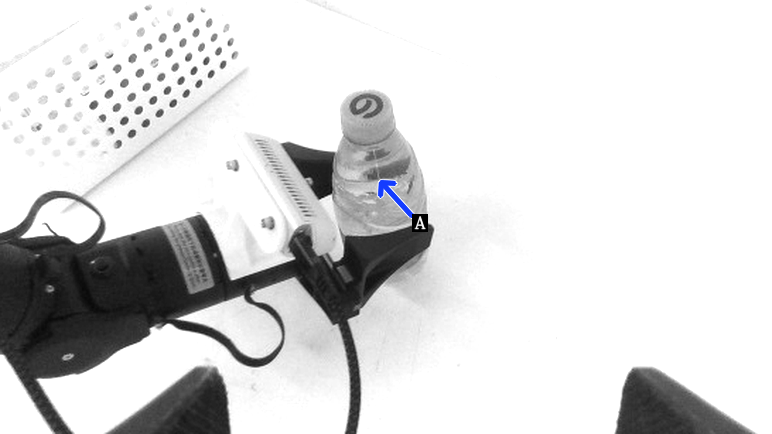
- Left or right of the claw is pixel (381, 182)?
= left
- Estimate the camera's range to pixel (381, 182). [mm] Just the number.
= 397
